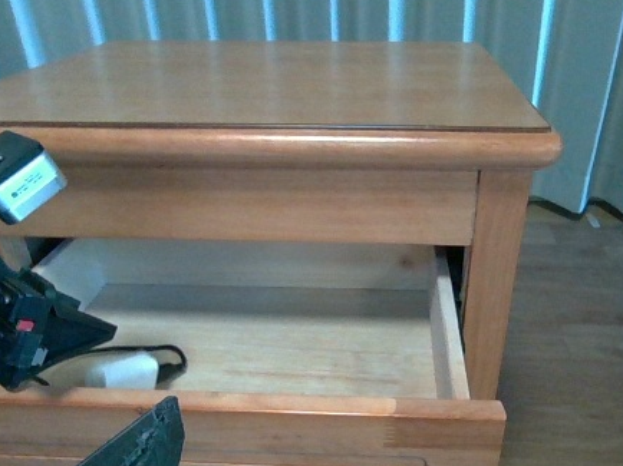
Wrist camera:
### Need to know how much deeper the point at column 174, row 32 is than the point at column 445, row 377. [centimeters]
97.2 cm

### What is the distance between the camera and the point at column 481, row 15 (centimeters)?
125.1 cm

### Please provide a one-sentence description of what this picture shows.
A wooden cabinet stands before pale blue-grey vertical folds, with its drawer pulled open to reveal a small white object and a black cable, while parts of a dark gripper appear at the left.

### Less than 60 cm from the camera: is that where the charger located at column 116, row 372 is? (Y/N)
Y

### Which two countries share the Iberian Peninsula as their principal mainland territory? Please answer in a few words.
Spain and Portugal

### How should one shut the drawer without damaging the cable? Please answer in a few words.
Tuck the cable inside, then push gently.

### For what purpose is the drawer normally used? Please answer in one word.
Storage

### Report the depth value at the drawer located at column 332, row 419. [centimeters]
28.2 cm

